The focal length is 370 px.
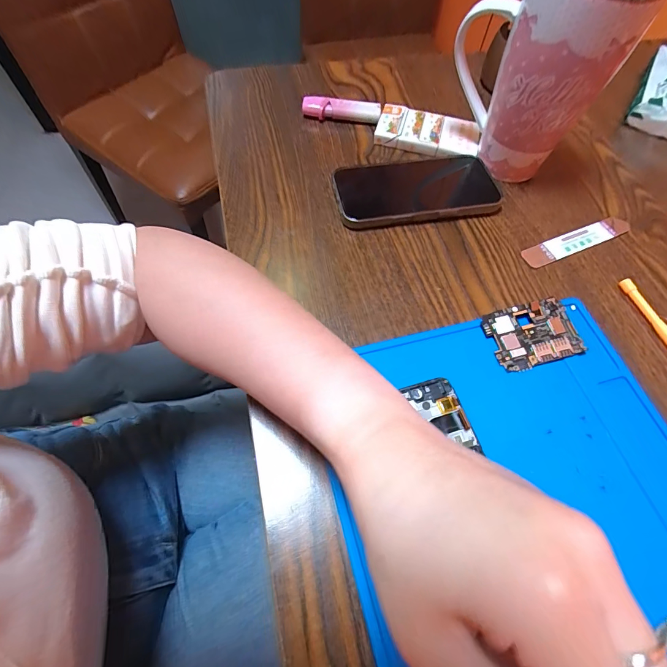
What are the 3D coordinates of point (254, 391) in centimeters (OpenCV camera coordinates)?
(-4.2, 3.1, 19.6)

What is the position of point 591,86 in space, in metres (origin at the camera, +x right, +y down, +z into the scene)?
(0.195, -0.186, 0.278)

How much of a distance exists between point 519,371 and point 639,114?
0.375 m

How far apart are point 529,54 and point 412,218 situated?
140 mm

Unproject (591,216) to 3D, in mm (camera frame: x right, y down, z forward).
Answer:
(243, -111, 348)

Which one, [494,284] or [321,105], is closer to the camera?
[494,284]

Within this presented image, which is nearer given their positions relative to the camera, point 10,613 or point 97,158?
point 10,613

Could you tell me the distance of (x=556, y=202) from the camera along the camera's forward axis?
14.08 inches

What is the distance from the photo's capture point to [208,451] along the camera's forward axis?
0.415 meters

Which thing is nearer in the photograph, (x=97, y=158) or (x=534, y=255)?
(x=534, y=255)

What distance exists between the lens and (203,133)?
0.844m

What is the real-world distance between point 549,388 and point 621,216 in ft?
0.704

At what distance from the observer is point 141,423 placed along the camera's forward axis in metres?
0.425

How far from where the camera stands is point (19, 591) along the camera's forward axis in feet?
0.612

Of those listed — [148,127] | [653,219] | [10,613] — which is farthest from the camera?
[148,127]

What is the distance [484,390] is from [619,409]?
9.1cm

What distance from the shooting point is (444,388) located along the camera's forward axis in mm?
251

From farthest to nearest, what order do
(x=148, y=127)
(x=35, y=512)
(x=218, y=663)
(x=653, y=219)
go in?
1. (x=148, y=127)
2. (x=653, y=219)
3. (x=218, y=663)
4. (x=35, y=512)

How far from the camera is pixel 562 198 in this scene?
36.0 cm

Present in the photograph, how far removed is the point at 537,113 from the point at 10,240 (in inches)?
15.00

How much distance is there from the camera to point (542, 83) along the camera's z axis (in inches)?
10.99

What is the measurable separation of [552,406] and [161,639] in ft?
1.227

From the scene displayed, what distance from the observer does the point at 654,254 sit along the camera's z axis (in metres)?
0.328
